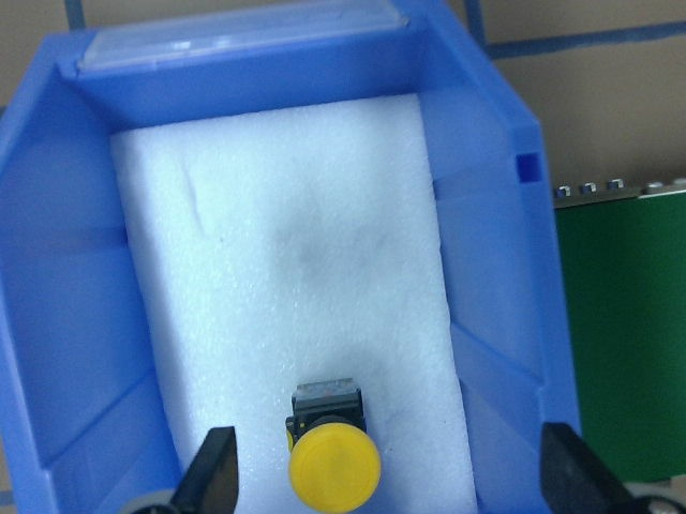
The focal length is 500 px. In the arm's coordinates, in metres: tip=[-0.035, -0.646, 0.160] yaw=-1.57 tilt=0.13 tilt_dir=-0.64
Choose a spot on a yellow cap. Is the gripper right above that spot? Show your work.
Yellow cap: pixel (334, 470)
Going straight down, the gripper lands at: (353, 358)
Error right in the picture ≈ -0.014 m
Error up in the picture ≈ -0.031 m
Picture right, in the arm's axes = (cos(yaw), sin(yaw)) = (cos(-1.57), sin(-1.57)) = (0.001, -1.000)
Picture up, in the arm's axes = (-sin(yaw), cos(yaw)) = (1.000, 0.001)
Move = error right × picture right + error up × picture up = -0.014 × (0.001, -1.000) + (-0.031) × (1.000, 0.001) = (-0.031, 0.014) m
New position = tip + move = (-0.035, -0.646) + (-0.031, 0.014) = (-0.066, -0.632) m
Length of the move = √((-0.031)² + 0.014²) = 0.034 m
Lined up (within 0.02 m)? 0.034 ≥ 0.02, so no
